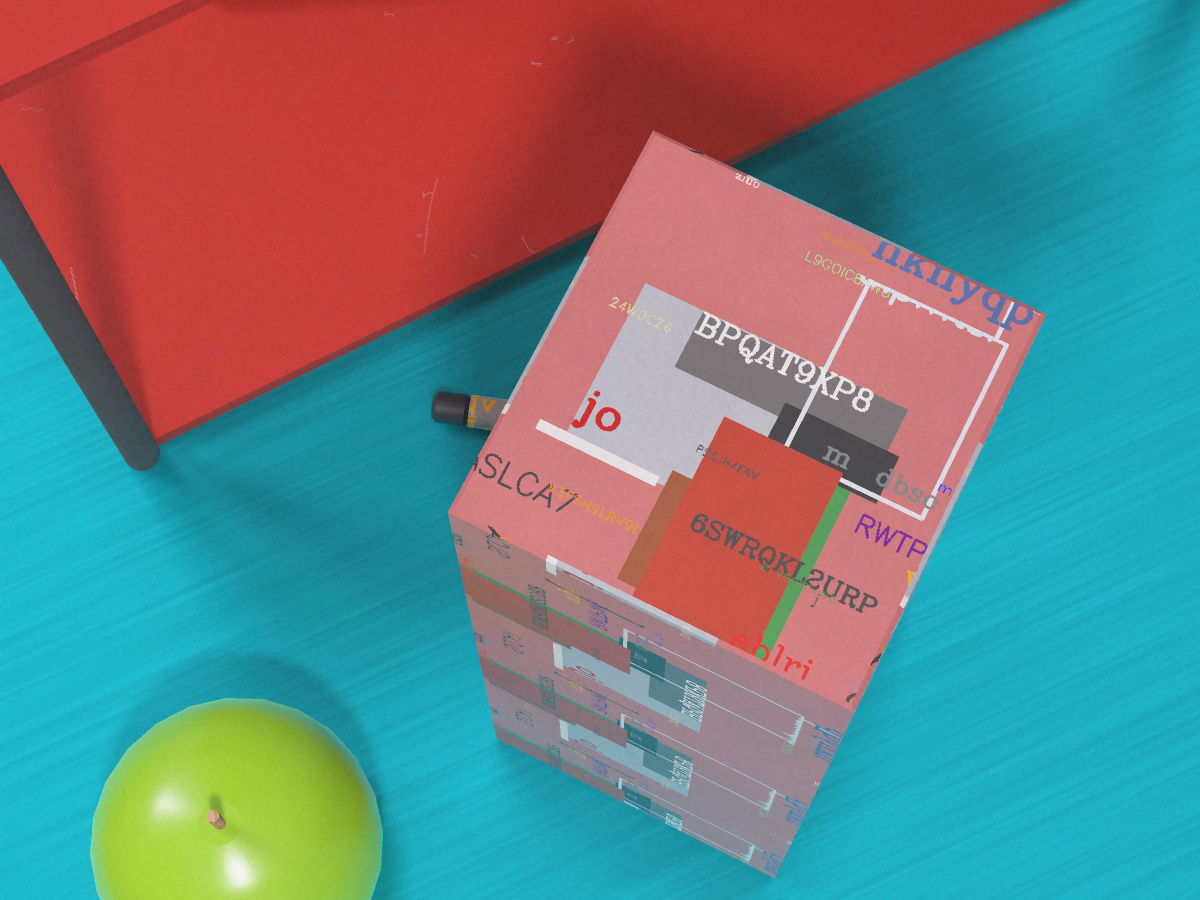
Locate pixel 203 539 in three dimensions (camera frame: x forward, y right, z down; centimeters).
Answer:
(61.9, -9.0, 2.0)

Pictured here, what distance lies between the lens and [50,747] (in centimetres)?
60.6

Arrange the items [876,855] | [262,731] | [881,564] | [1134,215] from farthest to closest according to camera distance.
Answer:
[1134,215] > [876,855] > [262,731] > [881,564]

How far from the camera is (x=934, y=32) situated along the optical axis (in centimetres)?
64.7

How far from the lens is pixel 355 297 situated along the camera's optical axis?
62.9 centimetres

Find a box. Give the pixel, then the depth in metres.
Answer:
[722, 494], 0.416 metres

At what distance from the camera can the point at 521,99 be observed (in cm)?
64.3

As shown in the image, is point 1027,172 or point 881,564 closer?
point 881,564

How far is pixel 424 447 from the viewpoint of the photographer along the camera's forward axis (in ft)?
2.050

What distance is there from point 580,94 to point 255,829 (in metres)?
0.198

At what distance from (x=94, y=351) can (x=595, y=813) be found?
0.152m

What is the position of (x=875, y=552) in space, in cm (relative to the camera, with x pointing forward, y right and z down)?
(41.4, 4.2, 1.6)

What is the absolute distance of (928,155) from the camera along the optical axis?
2.114 ft

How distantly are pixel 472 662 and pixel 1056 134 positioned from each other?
0.186 meters

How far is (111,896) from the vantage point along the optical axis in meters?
0.555

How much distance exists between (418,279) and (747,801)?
16.6 centimetres

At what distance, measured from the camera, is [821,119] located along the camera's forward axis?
2.117 ft

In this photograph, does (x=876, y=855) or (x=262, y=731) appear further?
(x=876, y=855)
